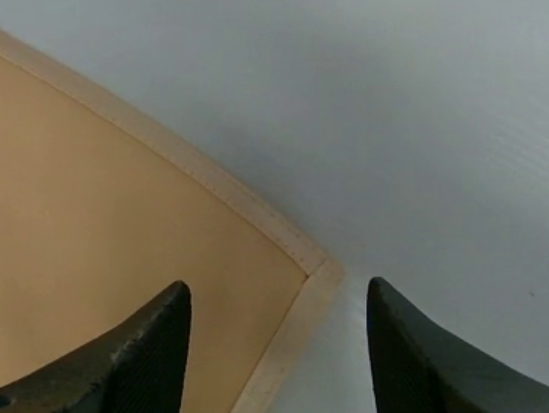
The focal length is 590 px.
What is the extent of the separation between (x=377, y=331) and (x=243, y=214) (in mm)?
68

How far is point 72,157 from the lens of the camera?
0.185 m

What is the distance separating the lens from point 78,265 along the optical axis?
0.179 metres

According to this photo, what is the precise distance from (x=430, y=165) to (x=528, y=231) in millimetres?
36

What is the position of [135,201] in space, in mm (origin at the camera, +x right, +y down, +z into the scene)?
(-43, -2, 182)

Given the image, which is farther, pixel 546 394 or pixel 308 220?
pixel 308 220

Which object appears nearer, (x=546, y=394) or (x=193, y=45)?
(x=546, y=394)

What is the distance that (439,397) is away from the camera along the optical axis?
0.080 meters

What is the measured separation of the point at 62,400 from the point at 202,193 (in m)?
0.108

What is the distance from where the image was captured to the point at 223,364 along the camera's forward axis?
173mm

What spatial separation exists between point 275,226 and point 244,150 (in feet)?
0.085

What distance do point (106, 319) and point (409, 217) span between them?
0.096 m

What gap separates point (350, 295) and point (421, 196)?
0.037 m

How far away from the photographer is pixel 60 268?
0.179 metres

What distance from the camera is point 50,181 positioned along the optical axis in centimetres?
18.4

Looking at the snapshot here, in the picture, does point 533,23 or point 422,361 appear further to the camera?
point 533,23

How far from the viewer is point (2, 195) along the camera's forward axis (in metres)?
0.183

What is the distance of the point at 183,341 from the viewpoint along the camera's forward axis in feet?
0.445

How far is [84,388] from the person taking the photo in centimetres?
8.3

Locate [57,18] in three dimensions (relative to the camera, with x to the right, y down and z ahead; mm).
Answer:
(-71, -61, 193)

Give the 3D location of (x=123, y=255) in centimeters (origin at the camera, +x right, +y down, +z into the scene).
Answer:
(-4.6, 1.5, 17.9)
